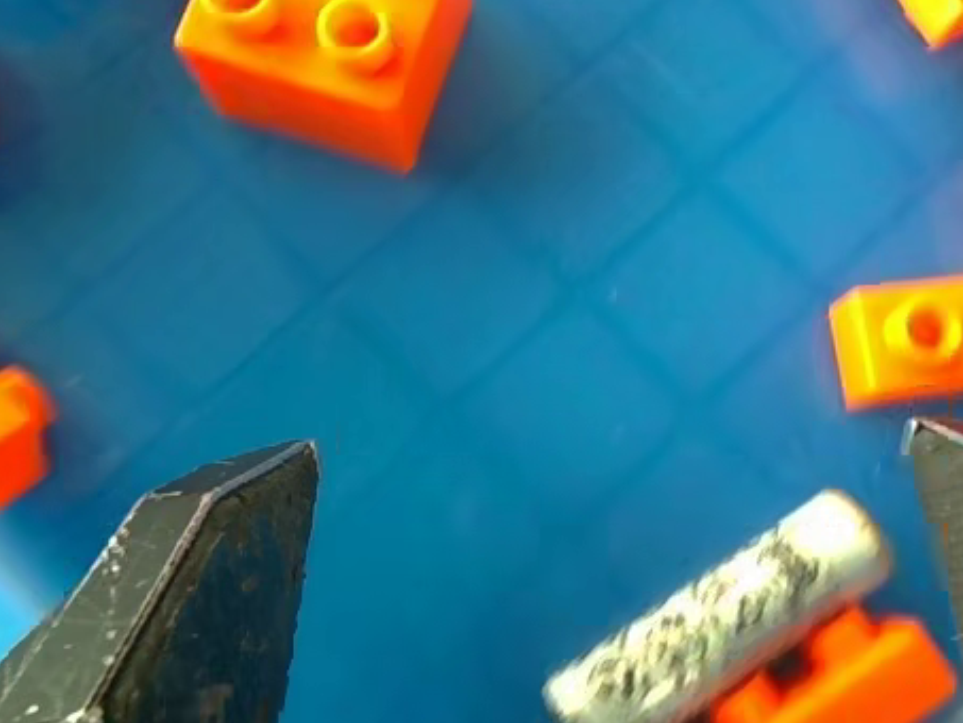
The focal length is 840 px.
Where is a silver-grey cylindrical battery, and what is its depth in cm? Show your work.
Position in the image: (647, 681)
Endpoints: (690, 584), (748, 670)
Apparent span = sqrt((748 - 690)**2 + (670 - 584)**2) = 104 px
Physical span ~ 1.4 cm
Distance from the camera = focal length * physical span / apparent span = 840 * 1.4 / 104 = 11.3 cm
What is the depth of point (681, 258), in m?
0.126
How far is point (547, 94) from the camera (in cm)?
13.1
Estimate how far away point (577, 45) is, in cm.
13.3
